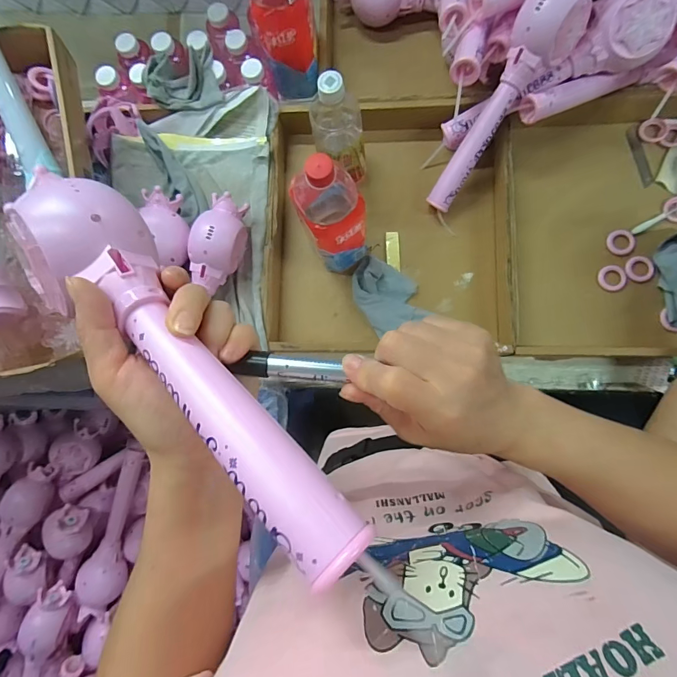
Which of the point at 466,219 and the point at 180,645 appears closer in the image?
the point at 180,645

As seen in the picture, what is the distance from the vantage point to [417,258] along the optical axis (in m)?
0.605

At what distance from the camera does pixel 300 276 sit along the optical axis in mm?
616

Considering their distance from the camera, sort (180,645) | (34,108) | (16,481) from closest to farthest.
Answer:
(180,645), (34,108), (16,481)

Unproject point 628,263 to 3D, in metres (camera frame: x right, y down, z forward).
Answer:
(0.424, -0.110, 0.574)

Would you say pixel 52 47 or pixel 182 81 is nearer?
pixel 52 47

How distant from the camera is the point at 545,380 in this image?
0.578 metres

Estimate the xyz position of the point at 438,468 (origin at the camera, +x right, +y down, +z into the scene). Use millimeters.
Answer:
(88, 115, 345)

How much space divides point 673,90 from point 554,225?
0.642ft

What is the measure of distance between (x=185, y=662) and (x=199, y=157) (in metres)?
0.614

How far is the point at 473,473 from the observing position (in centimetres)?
33.0

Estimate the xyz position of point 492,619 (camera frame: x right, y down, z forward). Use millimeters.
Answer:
(72, 132, 184)

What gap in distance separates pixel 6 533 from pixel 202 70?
33.67 inches

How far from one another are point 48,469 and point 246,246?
1.971 ft

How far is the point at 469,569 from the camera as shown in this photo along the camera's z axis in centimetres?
20.6

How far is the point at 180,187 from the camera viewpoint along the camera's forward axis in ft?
1.945

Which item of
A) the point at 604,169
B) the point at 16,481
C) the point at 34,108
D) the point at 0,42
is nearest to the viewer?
the point at 0,42

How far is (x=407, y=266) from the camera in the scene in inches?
23.77

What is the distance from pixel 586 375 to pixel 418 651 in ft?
1.692

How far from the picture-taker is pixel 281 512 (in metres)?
0.169

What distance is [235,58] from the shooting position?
60.8 centimetres

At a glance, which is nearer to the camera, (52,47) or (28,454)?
(52,47)

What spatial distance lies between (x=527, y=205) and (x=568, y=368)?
258 mm
